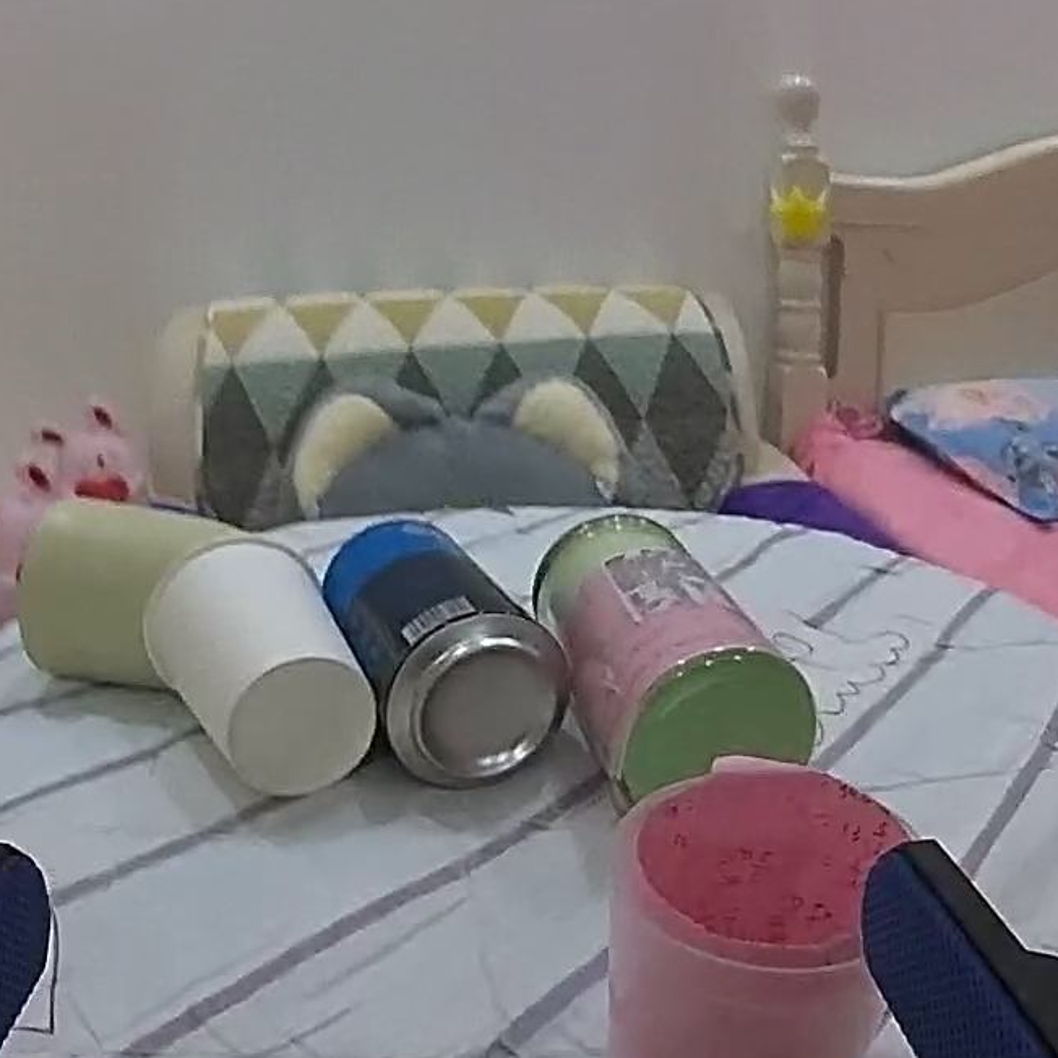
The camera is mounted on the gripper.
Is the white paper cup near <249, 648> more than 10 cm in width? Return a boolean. False
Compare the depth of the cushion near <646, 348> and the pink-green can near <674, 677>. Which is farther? The cushion.
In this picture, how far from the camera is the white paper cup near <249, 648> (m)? Roughly 0.318 m.
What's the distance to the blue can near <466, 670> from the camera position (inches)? Roughly 12.4 in.
